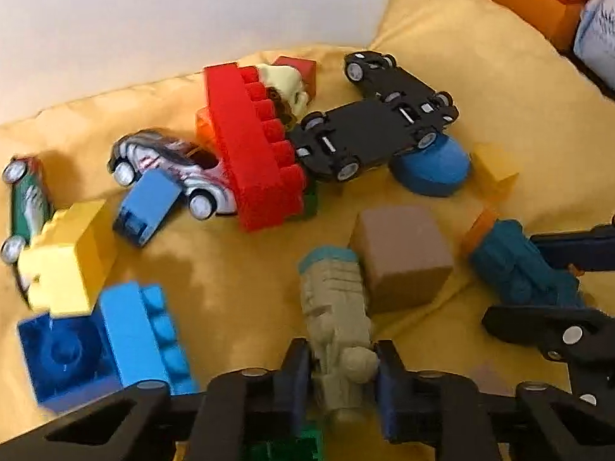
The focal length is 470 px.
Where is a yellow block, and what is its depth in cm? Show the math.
Pixel: (494, 170)
Edge pixels: (480, 142), (507, 195)
Size in the image = √((507 − 480)² + (195 − 142)²) = 59 px
Physical size ≈ 2.7 cm
Distance = focal length × physical size ÷ size in the image = 470 × 2.7 ÷ 59 = 21.5 cm
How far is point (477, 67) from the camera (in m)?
0.257
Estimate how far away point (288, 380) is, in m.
0.106
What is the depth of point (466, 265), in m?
0.186
